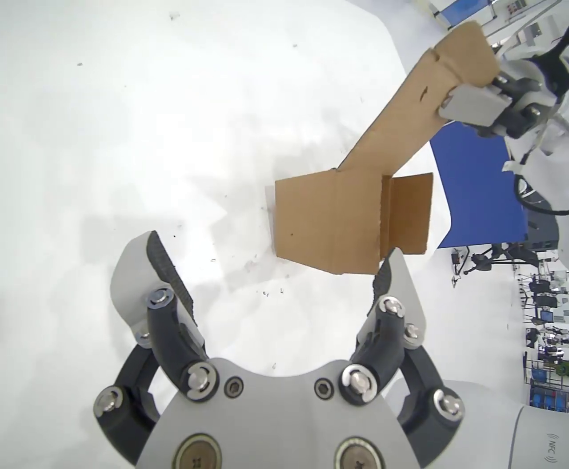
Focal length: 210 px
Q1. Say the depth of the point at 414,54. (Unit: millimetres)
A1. Approximately 2911 mm

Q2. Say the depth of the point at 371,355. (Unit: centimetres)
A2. Approximately 6.9 cm

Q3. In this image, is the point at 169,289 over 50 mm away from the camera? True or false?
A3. True

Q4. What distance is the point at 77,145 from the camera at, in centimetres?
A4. Approximately 14.7 cm

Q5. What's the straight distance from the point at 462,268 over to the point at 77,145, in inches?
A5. Approximately 144.7 in

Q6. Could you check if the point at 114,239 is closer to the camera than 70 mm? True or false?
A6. False

